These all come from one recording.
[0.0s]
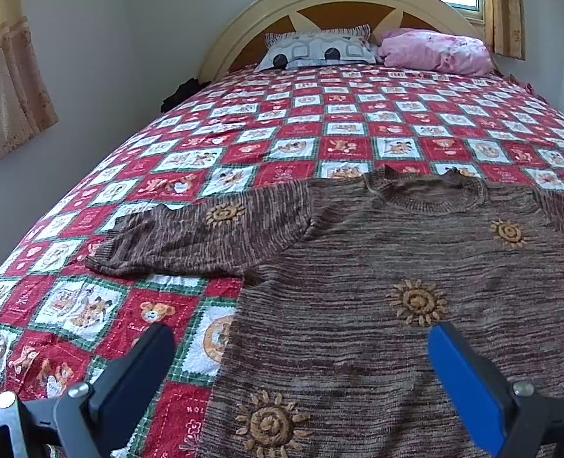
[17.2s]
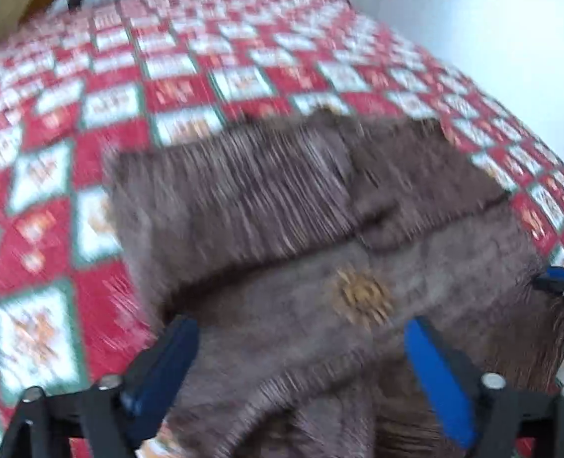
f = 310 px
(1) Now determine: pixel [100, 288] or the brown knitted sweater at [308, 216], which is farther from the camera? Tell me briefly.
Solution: That would be the brown knitted sweater at [308, 216].
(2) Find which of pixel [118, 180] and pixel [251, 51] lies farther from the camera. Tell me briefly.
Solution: Looks like pixel [251, 51].
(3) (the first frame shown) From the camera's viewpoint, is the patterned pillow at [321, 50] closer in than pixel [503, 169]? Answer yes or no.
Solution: no
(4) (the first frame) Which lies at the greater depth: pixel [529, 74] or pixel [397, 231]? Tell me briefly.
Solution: Pixel [529, 74] is the more distant one.
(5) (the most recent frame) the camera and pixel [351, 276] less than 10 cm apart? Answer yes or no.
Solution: no
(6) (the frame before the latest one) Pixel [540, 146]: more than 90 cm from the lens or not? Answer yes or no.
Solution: no
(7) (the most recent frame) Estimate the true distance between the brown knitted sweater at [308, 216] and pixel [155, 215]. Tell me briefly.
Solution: I get 12.9 cm.
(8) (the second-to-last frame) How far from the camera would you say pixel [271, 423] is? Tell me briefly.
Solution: It's roughly 18.1 cm from the lens.
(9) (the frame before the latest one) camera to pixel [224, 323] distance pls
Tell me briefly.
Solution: The camera is 26.4 cm from pixel [224, 323].
